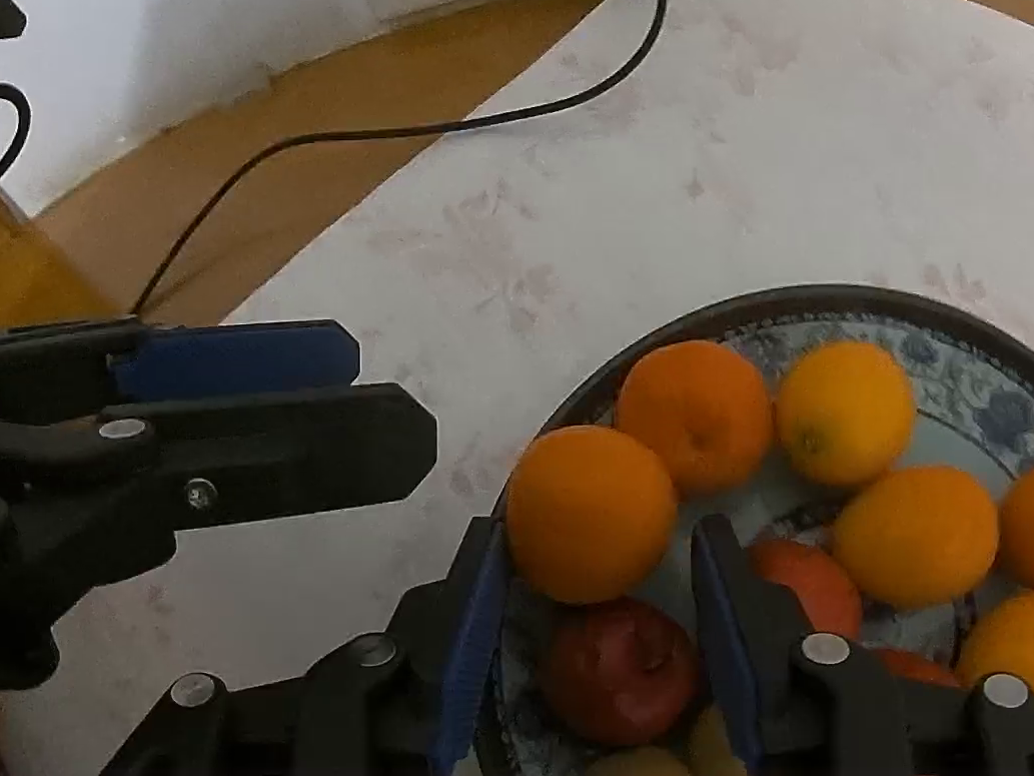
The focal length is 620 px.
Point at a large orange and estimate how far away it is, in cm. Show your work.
Location: (589, 496)
Edges: (591, 426), (591, 603)
Size in the image = 603 - 426 = 177 px
Actual size ≈ 3.5 cm
Distance = focal length * actual size / size in the image = 620 * 3.5 / 177 = 12.3 cm
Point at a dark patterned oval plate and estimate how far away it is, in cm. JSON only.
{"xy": [1000, 414], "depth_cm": 14.4}
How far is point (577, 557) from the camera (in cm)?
11.3
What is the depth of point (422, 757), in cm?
6.3
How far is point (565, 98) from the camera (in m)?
0.237
